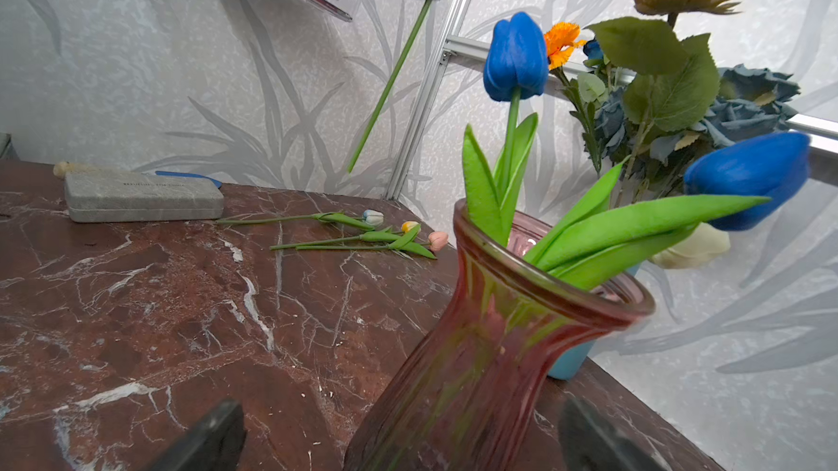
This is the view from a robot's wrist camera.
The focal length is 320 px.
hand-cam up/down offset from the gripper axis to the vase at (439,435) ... Down: 8 centimeters
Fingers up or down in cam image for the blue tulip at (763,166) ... Up
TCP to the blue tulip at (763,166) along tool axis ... 7 centimeters
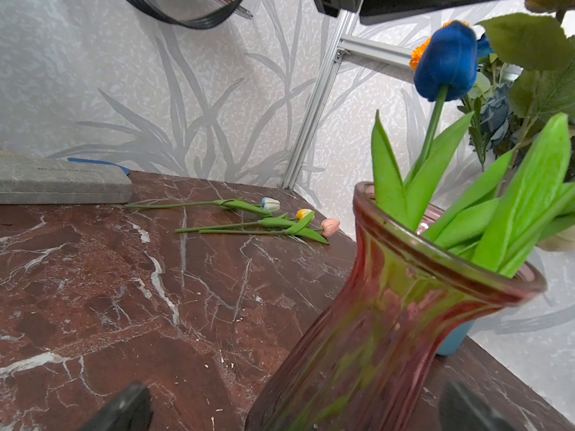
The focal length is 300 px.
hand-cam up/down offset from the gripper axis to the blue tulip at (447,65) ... Up: 9 centimeters
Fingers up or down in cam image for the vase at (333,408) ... Down
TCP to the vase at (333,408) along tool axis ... 5 centimeters
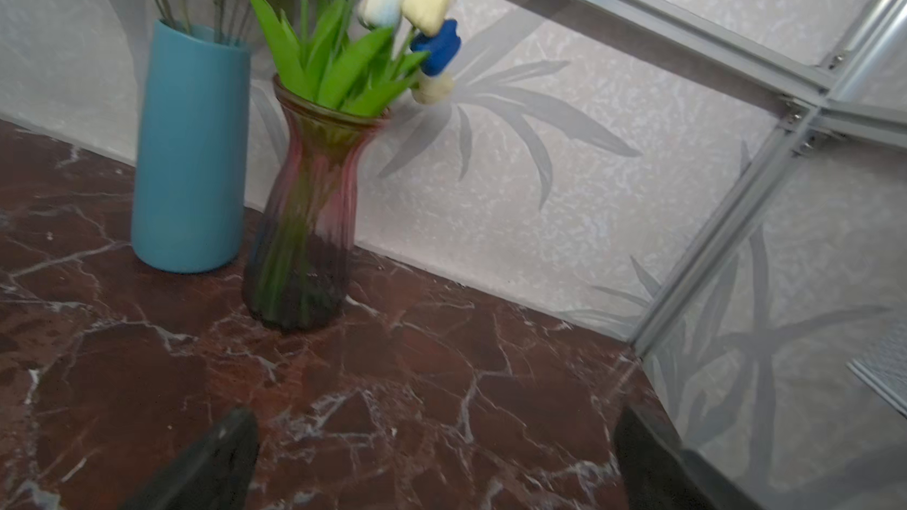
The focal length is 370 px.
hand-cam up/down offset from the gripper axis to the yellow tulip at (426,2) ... Up: 10 centimeters
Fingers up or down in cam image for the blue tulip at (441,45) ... Up
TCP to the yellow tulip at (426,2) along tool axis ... 25 centimeters
